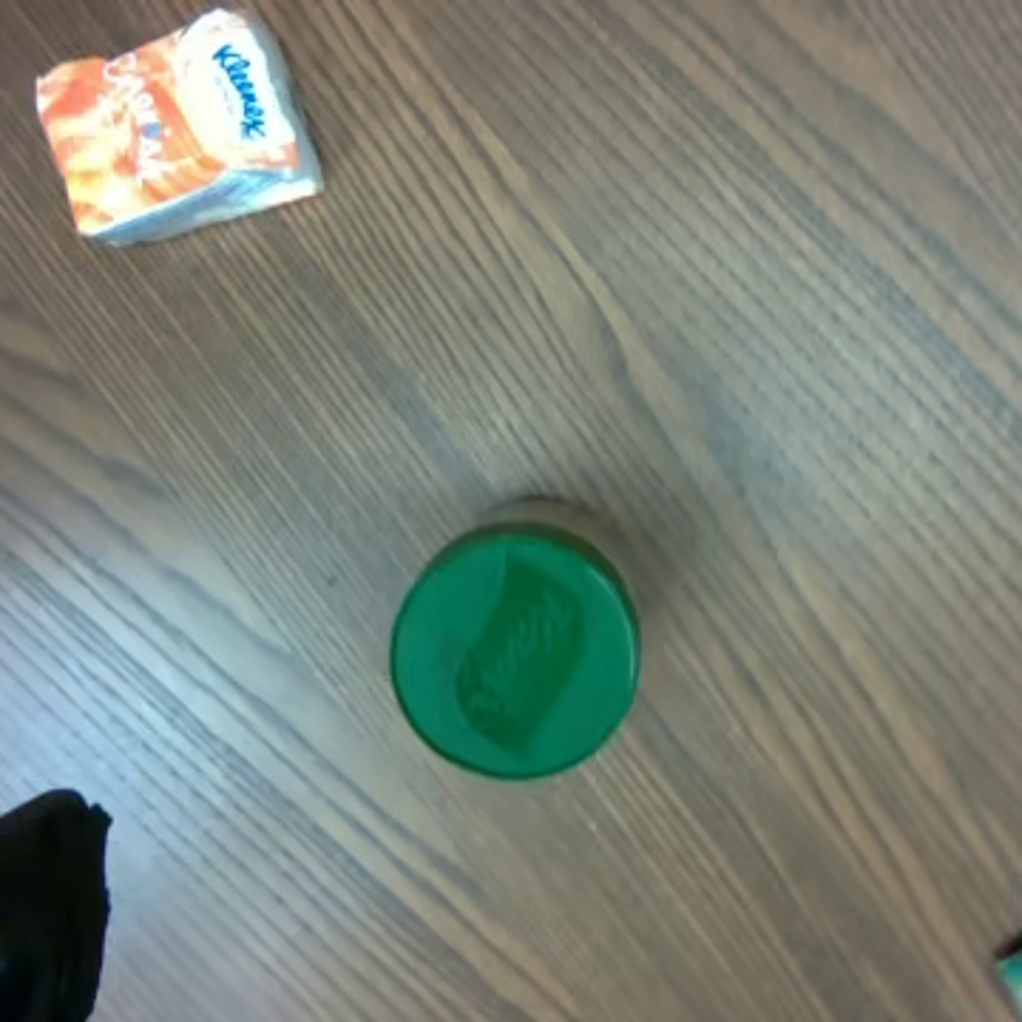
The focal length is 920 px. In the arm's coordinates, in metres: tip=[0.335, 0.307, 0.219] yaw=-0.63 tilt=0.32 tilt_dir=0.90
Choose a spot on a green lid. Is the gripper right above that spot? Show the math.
Green lid: pixel (518, 628)
Going straight down, the gripper lands at: (584, 583)
Offset right in the image ~ -0.017 m
Offset up in the image ~ -0.012 m
Image right, in the arm's axes = (cos(yaw), sin(yaw)) = (cos(-0.63), sin(-0.63)) = (0.808, -0.589)
Image up, in the arm's axes = (-sin(yaw), cos(yaw)) = (0.589, 0.808)
Move = offset right * image right + offset up * image up = -0.017 * (0.808, -0.589) + (-0.012) * (0.589, 0.808) = (-0.021, 0.000) m
Goal = tip + move = (0.335, 0.307) + (-0.021, 0.000) = (0.314, 0.307) m
Length of the move = sqrt((-0.021)**2 + 0.000**2) = 0.021 m
Lined up (within 0.02 m)? 0.021 >= 0.02, so no
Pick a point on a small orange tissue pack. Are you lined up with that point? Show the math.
Small orange tissue pack: pixel (177, 129)
Going straight down, the gripper lands at: (584, 583)
Offset right in the image ~ -0.123 m
Offset up in the image ~ 0.128 m
Image right, in the arm's axes = (cos(yaw), sin(yaw)) = (cos(-0.63), sin(-0.63)) = (0.808, -0.589)
Image up, in the arm's axes = (-sin(yaw), cos(yaw)) = (0.589, 0.808)
Move = offset right * image right + offset up * image up = -0.123 * (0.808, -0.589) + 0.128 * (0.589, 0.808) = (-0.024, 0.176) m
Goal = tip + move = (0.335, 0.307) + (-0.024, 0.176) = (0.311, 0.483) m
Length of the move = sqrt((-0.024)**2 + 0.176**2) = 0.178 m
Lined up (within 0.02 m)? 0.178 >= 0.02, so no
